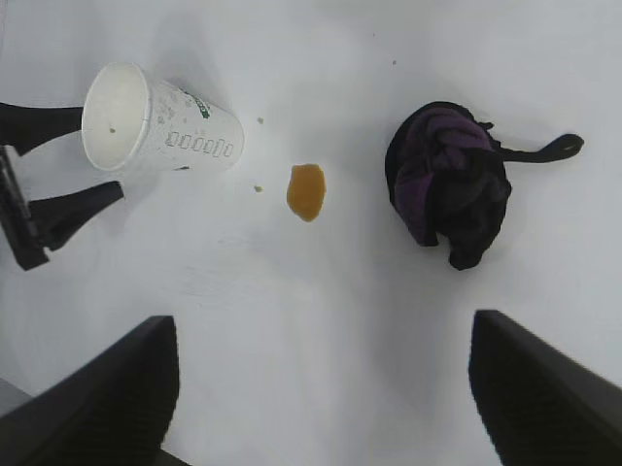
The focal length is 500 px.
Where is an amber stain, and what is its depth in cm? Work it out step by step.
Location: (307, 184)
Edge pixels: (301, 218), (311, 164)
Apparent size = √((311 - 301)² + (218 - 164)²) = 55 px
Physical size ≈ 4.7 cm
Distance = focal length × physical size / apparent size = 500 × 4.7 / 55 = 42.7 cm
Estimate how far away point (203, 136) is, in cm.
40.7
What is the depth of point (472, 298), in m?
0.34
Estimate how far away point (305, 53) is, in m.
0.43
